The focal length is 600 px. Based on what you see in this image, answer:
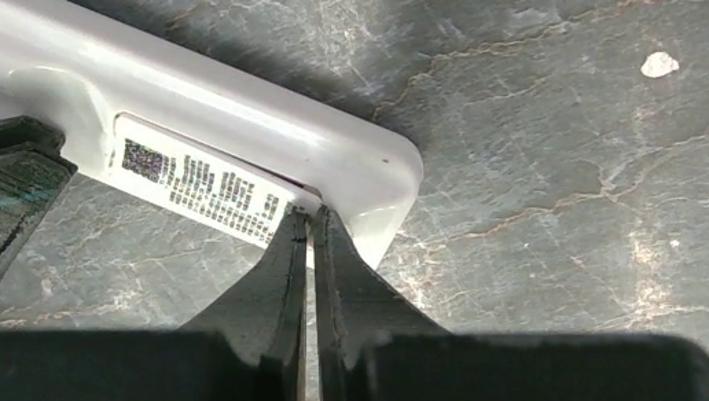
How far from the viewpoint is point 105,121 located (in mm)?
146

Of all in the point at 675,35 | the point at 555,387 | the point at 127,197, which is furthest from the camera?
the point at 127,197

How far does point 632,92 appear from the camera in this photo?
138mm

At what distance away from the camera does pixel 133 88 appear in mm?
141

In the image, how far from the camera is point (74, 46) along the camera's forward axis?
5.45 inches

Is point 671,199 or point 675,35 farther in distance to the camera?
point 671,199

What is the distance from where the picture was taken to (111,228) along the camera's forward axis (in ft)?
0.666

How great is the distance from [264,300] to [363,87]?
0.077 metres

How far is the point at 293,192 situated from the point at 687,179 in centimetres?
9.6

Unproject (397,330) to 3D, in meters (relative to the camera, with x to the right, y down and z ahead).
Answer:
(0.006, 0.017, 0.080)

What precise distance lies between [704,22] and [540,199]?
0.185ft

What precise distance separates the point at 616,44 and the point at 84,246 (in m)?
0.183

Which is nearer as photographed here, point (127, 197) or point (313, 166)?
point (313, 166)

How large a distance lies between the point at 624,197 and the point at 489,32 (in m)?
0.057

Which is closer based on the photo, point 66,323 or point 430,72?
point 430,72

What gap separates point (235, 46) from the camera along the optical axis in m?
0.150

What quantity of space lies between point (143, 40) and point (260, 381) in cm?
12.2

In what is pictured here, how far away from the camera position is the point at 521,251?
0.568 ft

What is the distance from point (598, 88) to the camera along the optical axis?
139 mm

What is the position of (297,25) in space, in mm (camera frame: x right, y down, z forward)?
(-14, -43, 143)

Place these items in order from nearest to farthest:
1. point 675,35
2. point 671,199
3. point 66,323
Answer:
point 675,35
point 671,199
point 66,323

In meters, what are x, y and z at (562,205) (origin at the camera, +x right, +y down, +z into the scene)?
(0.055, 0.001, 0.161)

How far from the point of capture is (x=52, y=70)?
0.141 m
